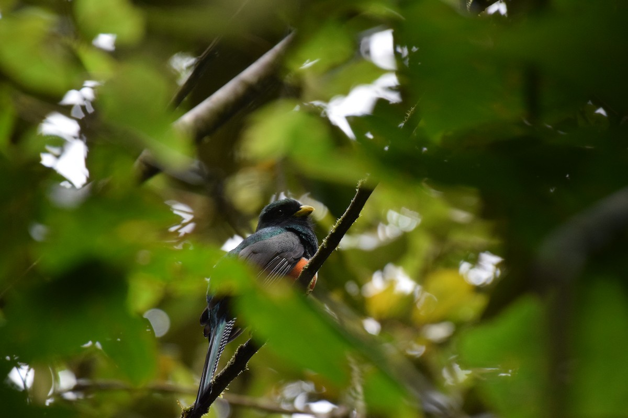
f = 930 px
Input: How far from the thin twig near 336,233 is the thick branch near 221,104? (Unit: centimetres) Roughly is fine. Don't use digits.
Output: thirty-three centimetres
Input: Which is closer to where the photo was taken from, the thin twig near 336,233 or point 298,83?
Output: the thin twig near 336,233
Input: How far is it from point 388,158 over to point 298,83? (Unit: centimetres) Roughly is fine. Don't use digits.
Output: seventy-nine centimetres
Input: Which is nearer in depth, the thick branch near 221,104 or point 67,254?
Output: point 67,254
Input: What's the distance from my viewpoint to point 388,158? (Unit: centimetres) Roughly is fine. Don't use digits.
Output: sixty-five centimetres
